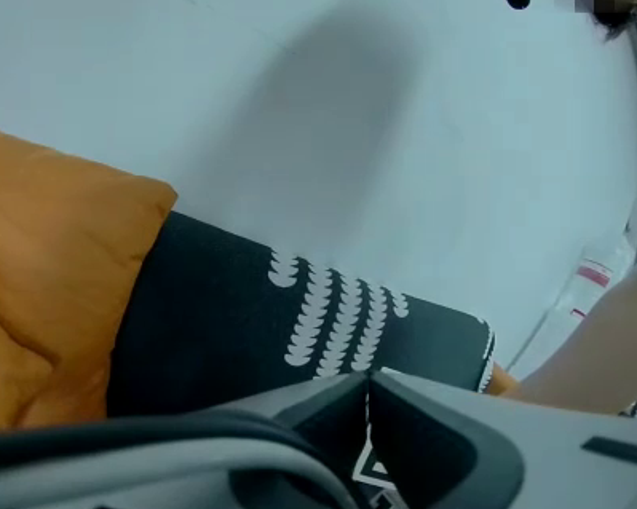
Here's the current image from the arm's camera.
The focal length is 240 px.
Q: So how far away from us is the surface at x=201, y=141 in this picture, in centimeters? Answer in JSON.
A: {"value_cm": 32.7}
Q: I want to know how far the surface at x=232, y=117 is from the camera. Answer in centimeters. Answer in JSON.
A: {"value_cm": 32.5}
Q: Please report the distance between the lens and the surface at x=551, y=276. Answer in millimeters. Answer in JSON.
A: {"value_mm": 771}
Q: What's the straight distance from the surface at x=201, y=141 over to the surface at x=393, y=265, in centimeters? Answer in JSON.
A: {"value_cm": 42.1}
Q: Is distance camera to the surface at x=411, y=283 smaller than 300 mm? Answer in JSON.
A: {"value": false}
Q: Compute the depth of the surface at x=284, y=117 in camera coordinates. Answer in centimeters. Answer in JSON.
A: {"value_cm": 34.2}
